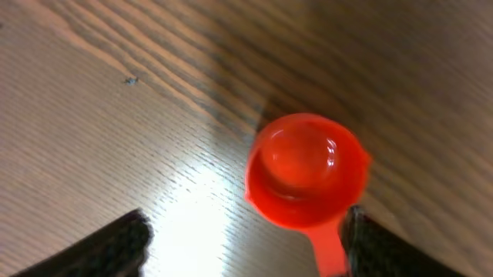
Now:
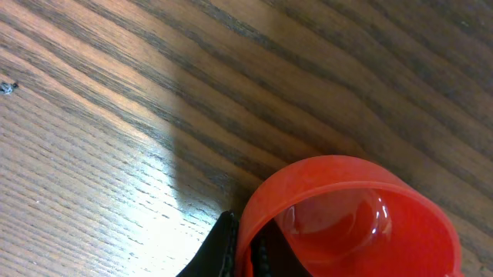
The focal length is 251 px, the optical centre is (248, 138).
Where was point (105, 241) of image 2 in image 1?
[171, 179]
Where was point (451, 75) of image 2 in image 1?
[381, 83]
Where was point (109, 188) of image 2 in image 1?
[179, 143]
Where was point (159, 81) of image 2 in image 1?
[217, 81]
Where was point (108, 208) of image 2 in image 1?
[177, 157]
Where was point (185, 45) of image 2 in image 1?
[233, 61]
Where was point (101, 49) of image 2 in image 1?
[187, 62]
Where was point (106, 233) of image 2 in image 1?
[173, 174]
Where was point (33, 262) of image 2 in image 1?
[124, 192]
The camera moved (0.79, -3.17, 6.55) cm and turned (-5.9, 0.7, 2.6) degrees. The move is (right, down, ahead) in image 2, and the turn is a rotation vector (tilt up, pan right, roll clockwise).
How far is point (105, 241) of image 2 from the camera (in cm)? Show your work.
Match in image 1: (171, 179)
Lens distortion: small
Without the rotation = (171, 179) rotated by (5.9, -0.7, -2.6) degrees = (170, 156)
Parallax in y = 156 - 241 = -85 px
Pixels from centre = 156 - 138 = 18 px
Depth = (focal length * move down - pixels from centre * move ahead) / parallax = (251 * (-3.17) - 18 * 6.55) / (-85) = (-795.67 - 117.9) / (-85) = -913.57 / (-85) = 10.7 cm
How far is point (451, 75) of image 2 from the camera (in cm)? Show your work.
Match in image 1: (381, 83)
Lens distortion: small
Without the rotation = (381, 83) rotated by (5.9, -0.7, -2.6) degrees = (378, 50)
Parallax in x = 378 - 451 = -73 px
Pixels from centre = 378 - 248 = 130 px
Depth = (focal length * move right - pixels from centre * move ahead) / parallax = (251 * 0.79 - 130 * 6.55) / (-73) = (198.29 - 851.5) / (-73) = -653.21 / (-73) = 8.9 cm
